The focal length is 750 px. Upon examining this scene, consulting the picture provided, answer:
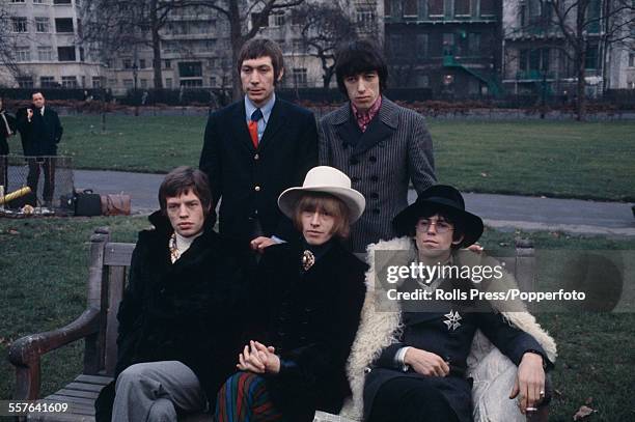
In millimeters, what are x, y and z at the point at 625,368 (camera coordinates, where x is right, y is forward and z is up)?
(2281, 5598, -1169)

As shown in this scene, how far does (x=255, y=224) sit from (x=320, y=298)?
94cm

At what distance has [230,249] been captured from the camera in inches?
156

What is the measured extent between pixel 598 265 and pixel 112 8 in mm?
27287

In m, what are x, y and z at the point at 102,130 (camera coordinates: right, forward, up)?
(-8.93, 31.33, 3.36)

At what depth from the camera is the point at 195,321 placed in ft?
12.5

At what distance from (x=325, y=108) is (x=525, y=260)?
39.6 metres

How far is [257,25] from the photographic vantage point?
108 feet

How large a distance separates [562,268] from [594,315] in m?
1.30

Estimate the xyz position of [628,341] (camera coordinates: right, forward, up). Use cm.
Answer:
(254, 617, -107)

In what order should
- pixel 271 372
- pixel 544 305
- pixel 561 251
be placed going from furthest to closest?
pixel 561 251 → pixel 544 305 → pixel 271 372

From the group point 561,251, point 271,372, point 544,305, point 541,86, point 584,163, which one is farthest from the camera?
point 541,86

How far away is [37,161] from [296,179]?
9166mm

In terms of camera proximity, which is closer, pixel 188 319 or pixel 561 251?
pixel 188 319

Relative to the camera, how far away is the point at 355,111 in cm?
450

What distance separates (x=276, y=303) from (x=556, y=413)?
2.23m

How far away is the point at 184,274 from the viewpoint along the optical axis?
3.88 meters

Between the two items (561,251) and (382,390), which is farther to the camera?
(561,251)

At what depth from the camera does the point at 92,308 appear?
431 cm

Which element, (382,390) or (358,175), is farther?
(358,175)

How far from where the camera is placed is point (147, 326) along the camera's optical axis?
12.6ft

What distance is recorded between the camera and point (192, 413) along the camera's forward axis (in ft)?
12.2

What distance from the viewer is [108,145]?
2403 cm
